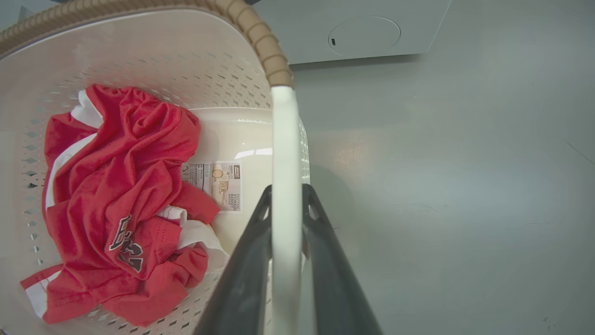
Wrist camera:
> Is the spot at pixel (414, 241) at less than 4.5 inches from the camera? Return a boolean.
false
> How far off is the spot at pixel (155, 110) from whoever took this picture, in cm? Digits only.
18.4
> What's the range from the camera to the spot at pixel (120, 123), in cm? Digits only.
18.7
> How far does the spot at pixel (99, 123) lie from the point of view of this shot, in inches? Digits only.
7.5
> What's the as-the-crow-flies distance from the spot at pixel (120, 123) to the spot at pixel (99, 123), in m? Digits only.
0.022
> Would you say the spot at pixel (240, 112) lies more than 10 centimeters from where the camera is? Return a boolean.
true
